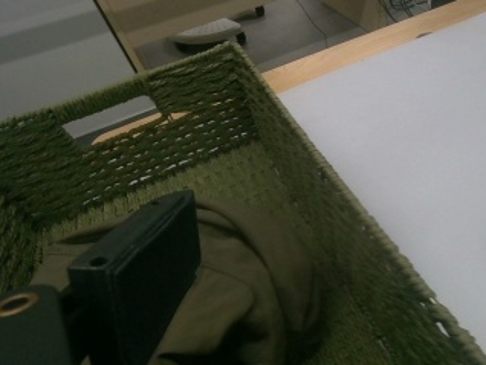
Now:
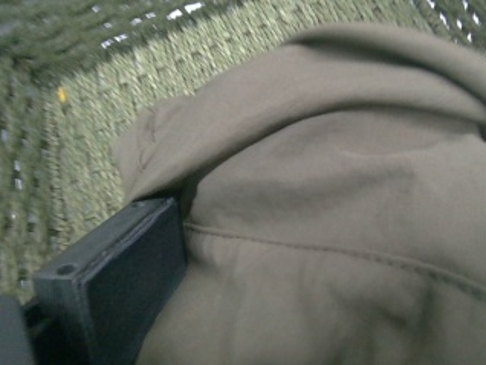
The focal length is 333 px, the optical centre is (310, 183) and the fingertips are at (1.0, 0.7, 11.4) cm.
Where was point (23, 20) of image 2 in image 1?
[38, 193]
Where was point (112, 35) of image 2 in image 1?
[91, 197]
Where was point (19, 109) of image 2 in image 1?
[20, 246]
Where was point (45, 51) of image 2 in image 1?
[45, 209]
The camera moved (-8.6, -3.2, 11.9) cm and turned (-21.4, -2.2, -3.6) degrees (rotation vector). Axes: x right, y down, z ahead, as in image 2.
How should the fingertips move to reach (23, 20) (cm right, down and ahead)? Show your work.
Same point in image 1: (38, 193)
Lens distortion: small
Corrected for the turn = (38, 193) rotated by (21.4, 2.2, 3.6) degrees = (45, 48)
Disparity in y = 48 − 20 = 28 px
Pixels from centre = 48 − 183 = -135 px
Depth = (focal length × move down − pixels from centre × move ahead) / disparity = (333 × (-3.2) − (-135) × 11.9) / 28 = (-1065.6 − (-1606.5)) / 28 = 540.9 / 28 = 19.3 cm
Right of the camera ≈ -16.8 cm
Down from the camera ≈ -9.5 cm
From the fingertips = (right, down, depth) − fingertips = (-16.8, -9.5, 19.3) − (1.0, 0.7, 11.4) = (-17.8, -10.2, 7.9) cm
Is that point where the fingertips would close? no
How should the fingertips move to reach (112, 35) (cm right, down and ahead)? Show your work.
Same point in image 1: (91, 197)
Lens distortion: small
Corrected for the turn = (91, 197) rotated by (21.4, 2.2, 3.6) degrees = (99, 55)
Disparity in y = 55 − 35 = 20 px
Pixels from centre = 55 − 183 = -128 px
Depth = (focal length × move down − pixels from centre × move ahead) / disparity = (333 × (-3.2) − (-128) × 11.9) / 20 = (-1065.6 − (-1523.2)) / 20 = 457.6 / 20 = 22.9 cm
Right of the camera ≈ -13.8 cm
Down from the camera ≈ -10.3 cm
From the fingertips = (right, down, depth) − fingertips = (-13.8, -10.3, 22.9) − (1.0, 0.7, 11.4) = (-14.8, -11.0, 11.5) cm
Is that point where the fingertips would close? no
